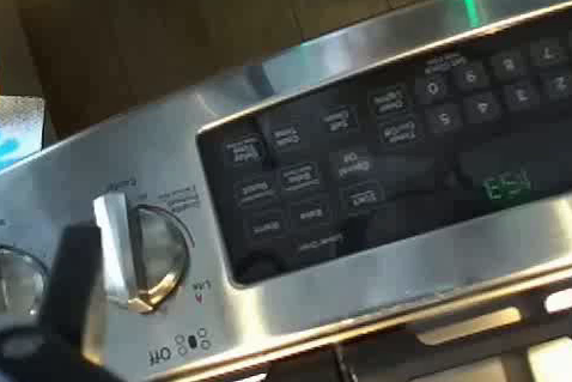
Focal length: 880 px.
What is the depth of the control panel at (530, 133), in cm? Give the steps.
True size ≈ 8.7 cm
Edges: (501, 30), (549, 197)
Size in pixels = √((549 - 501)² + (197 - 30)²) = 174 px
Distance = focal length × true size / size in pixels = 880 × 8.7 / 174 = 44.0 cm
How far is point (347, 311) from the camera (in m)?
0.415
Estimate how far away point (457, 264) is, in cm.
41.2
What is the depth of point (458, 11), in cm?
44.6
